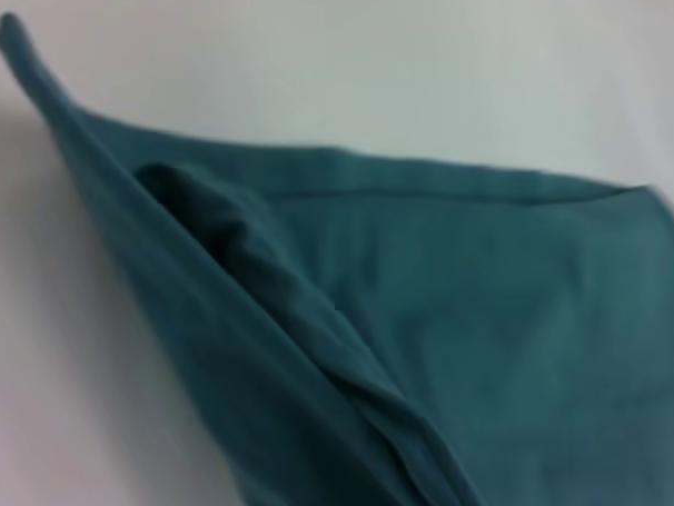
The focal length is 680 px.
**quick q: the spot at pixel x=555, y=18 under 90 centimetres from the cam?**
yes

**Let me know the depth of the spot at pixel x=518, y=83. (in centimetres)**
Somewhere near 49.1 centimetres.

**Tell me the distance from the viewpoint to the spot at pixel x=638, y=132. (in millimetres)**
Approximately 607 millimetres.

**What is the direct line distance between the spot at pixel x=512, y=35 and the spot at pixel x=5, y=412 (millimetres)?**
About 436 millimetres, straight-line.

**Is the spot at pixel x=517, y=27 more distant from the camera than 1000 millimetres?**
no

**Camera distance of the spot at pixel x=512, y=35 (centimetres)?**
Roughly 51.0 centimetres.

